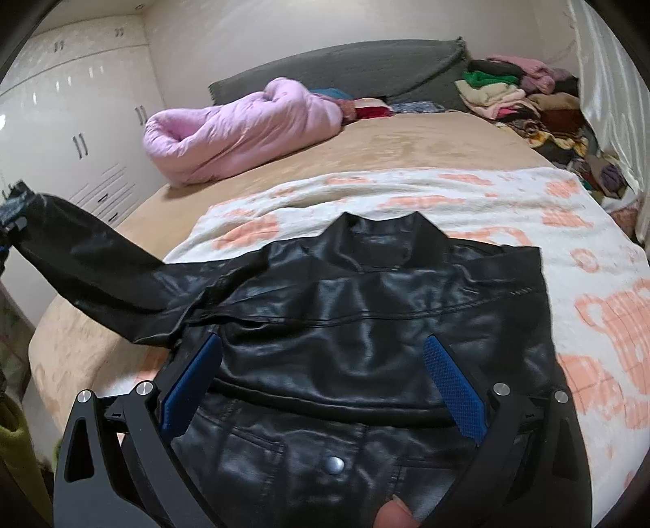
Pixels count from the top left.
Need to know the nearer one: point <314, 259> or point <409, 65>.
Point <314, 259> is the nearer one.

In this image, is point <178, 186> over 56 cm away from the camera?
yes

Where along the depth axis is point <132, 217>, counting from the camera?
About 96.5 cm.

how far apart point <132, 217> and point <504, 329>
Roughly 140.7 cm.

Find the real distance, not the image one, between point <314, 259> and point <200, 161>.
Looks like 81.0 cm.

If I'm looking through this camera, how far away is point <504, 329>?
Depth: 18.8 cm.

